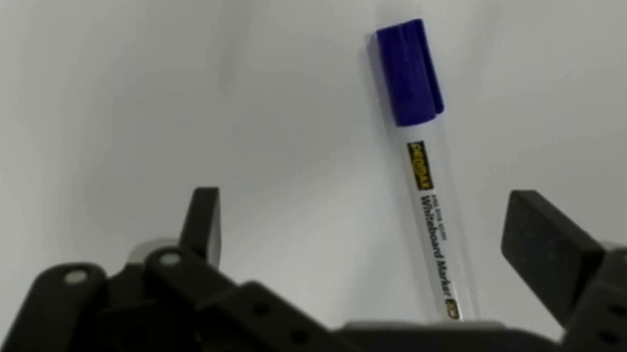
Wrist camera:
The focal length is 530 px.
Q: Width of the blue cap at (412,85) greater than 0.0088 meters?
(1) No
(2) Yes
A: 2
